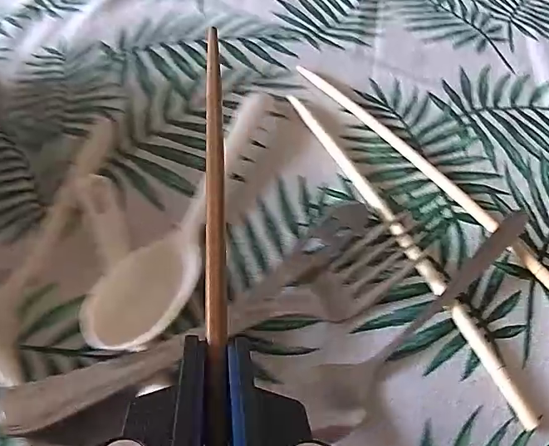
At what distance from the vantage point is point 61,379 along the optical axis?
163mm

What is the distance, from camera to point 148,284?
19.3cm

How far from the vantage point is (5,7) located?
348 mm

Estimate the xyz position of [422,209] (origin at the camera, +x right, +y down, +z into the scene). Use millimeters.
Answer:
(67, -6, 225)

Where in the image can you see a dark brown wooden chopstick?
(215,200)

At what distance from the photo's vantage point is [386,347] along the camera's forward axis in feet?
0.609

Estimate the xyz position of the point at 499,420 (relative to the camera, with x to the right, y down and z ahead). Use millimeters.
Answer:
(86, 73, 169)

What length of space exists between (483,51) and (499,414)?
225 mm

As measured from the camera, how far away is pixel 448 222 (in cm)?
22.1

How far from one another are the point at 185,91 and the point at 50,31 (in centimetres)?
13.3

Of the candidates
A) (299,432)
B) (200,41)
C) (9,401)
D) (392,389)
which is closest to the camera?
(299,432)

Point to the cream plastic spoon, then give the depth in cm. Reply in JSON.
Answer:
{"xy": [149, 287], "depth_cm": 19.1}

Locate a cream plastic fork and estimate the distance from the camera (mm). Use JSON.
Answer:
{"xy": [45, 250], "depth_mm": 209}

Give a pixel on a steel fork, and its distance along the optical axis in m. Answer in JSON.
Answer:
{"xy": [327, 242], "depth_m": 0.214}

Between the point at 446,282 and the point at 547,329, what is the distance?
1.96 inches

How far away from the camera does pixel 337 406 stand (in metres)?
0.174

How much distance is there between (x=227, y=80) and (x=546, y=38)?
22.9cm

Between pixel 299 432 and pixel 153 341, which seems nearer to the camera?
pixel 299 432

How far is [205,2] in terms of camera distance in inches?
12.95

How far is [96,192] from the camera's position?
232mm

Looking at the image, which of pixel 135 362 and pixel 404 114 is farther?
pixel 404 114
